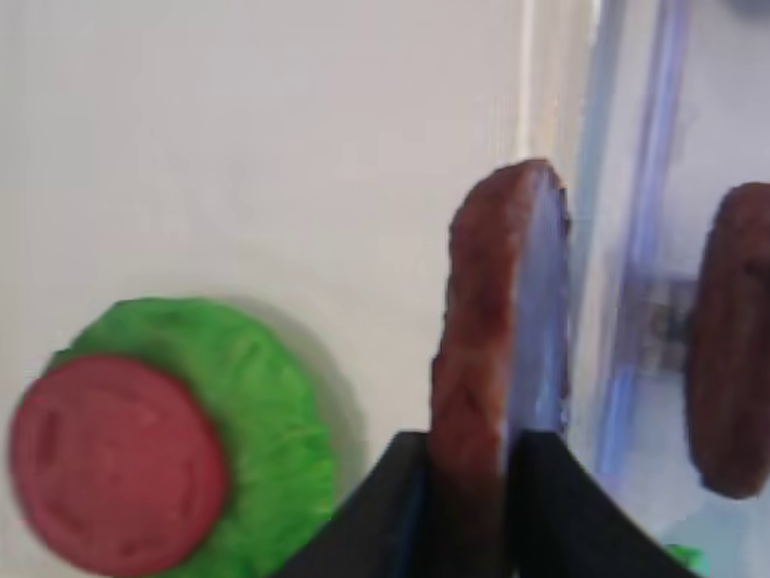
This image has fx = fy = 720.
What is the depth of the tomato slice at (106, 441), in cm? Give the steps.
Real span ≈ 8.3 cm
Edge pixels: (72, 360), (160, 571)
Span in the image = √((160 − 72)² + (571 − 360)²) = 229 px
Distance = focal length × real span ÷ span in the image = 720 × 8.3 ÷ 229 = 26.1 cm
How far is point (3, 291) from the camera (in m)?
0.301
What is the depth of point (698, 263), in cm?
26.2
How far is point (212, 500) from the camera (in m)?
0.259
